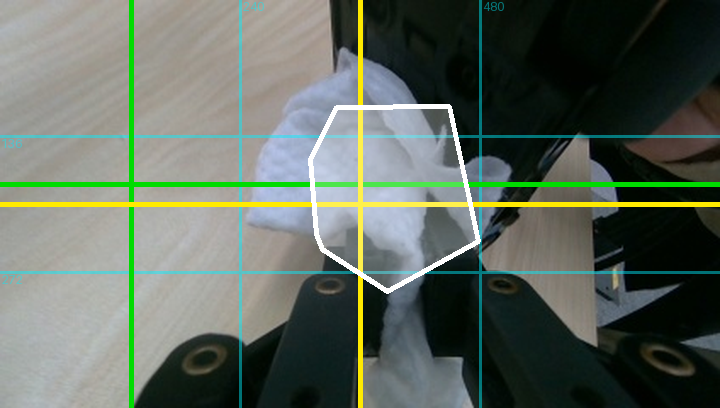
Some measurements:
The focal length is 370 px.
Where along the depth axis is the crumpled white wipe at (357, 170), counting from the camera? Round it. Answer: It's roughly 9 centimeters from the lens.
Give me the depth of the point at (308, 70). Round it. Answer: About 24 centimeters from the camera.
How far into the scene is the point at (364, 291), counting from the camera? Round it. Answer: I'd estimate 8 centimeters.
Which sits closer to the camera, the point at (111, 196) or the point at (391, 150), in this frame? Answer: Closer: the point at (391, 150)
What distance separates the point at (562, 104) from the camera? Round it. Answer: It's 6 centimeters away.
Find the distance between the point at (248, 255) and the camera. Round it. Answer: Close to 16 centimeters.
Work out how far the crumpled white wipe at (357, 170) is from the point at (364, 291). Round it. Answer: Looks like 3 centimeters.
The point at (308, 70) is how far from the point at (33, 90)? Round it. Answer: About 14 centimeters, straight-line.
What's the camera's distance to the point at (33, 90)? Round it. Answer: The point at (33, 90) sits about 16 centimeters away.
